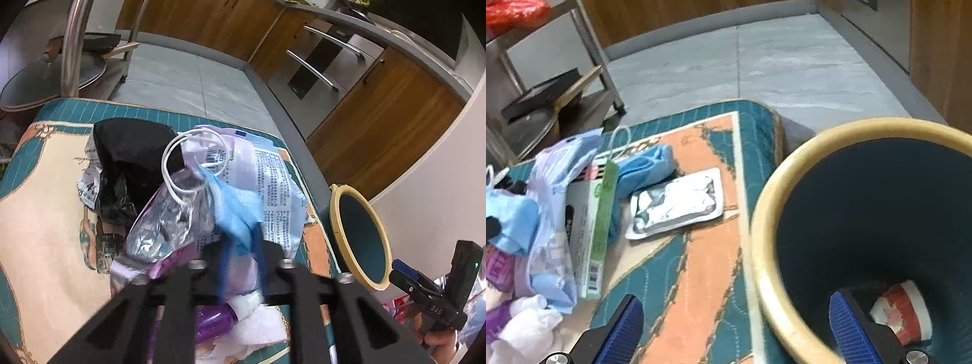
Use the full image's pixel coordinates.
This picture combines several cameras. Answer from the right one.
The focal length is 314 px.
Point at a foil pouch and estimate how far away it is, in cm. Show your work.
Position in the image: (676, 201)
Edges: (630, 215), (723, 190)
Span in pixels = √((723 − 630)² + (215 − 190)²) = 96 px
True span ≈ 9.6 cm
Depth = focal length × true span ÷ span in pixels = 314 × 9.6 ÷ 96 = 31.4 cm
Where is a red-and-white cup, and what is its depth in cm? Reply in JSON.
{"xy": [899, 308], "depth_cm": 36.9}
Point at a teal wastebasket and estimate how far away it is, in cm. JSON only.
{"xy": [915, 207], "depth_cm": 30.6}
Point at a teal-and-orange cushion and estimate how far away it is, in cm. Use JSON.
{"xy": [686, 314], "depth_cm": 22.1}
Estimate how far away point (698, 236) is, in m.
0.268
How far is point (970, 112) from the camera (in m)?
0.395
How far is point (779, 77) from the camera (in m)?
0.919
